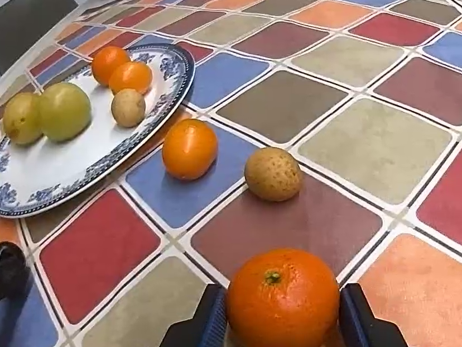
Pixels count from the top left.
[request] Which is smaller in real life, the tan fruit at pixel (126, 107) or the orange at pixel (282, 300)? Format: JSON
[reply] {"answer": "tan fruit"}
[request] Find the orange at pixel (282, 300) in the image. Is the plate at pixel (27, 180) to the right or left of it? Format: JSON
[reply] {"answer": "left"}
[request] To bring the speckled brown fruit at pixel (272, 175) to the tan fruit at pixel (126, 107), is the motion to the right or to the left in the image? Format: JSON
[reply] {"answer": "left"}
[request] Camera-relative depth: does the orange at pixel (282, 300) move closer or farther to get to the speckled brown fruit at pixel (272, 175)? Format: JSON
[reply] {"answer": "farther"}
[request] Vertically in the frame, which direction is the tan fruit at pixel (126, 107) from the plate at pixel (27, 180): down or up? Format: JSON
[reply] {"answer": "up"}
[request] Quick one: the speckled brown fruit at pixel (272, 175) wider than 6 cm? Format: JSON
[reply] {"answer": false}
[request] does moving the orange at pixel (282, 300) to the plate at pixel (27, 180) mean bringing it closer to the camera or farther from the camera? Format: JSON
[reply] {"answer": "farther"}
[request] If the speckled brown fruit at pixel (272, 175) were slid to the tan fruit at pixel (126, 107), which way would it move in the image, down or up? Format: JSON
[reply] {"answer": "up"}
